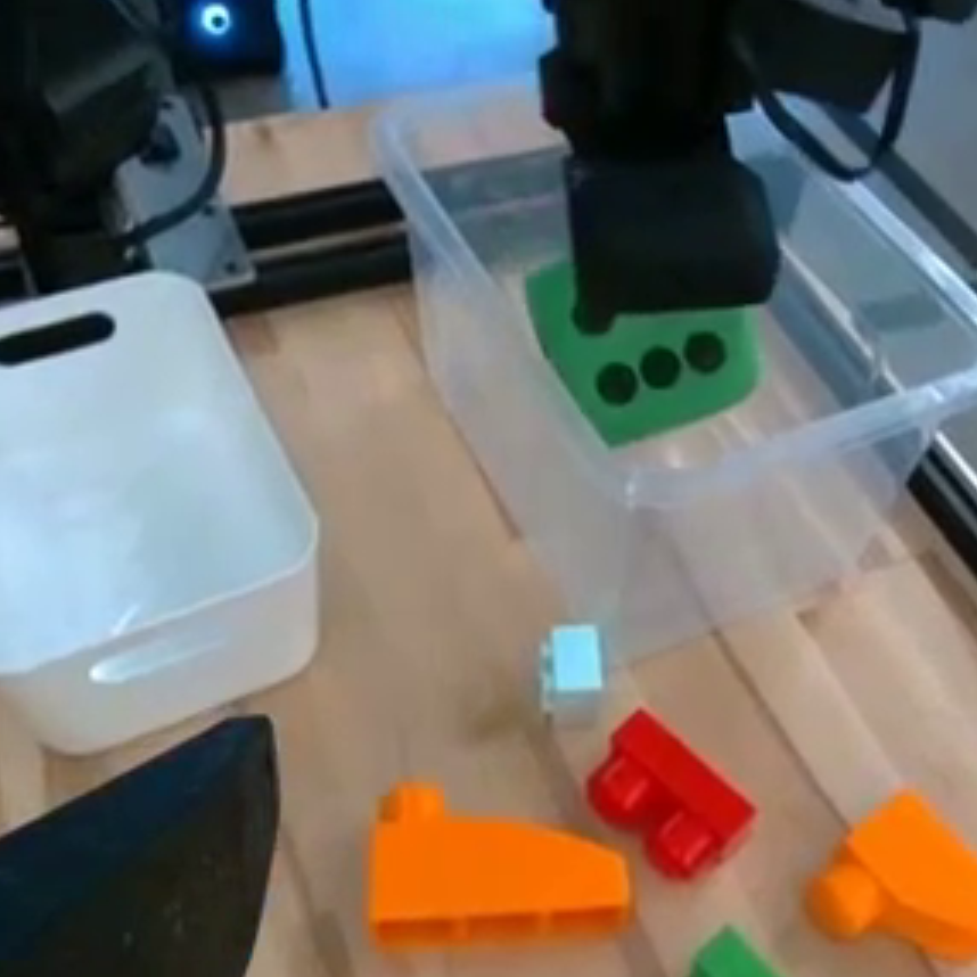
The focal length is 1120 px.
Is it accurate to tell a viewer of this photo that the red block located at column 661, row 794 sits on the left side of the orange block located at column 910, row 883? Yes.
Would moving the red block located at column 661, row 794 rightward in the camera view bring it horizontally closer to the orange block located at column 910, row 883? Yes.
